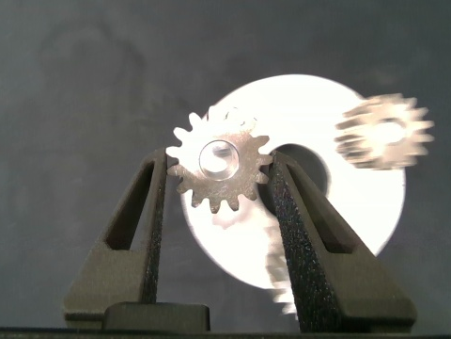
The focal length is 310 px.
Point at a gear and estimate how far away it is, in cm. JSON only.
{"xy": [383, 136], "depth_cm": 16.8}
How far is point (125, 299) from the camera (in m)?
0.07
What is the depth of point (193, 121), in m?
0.11
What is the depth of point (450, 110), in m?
0.20
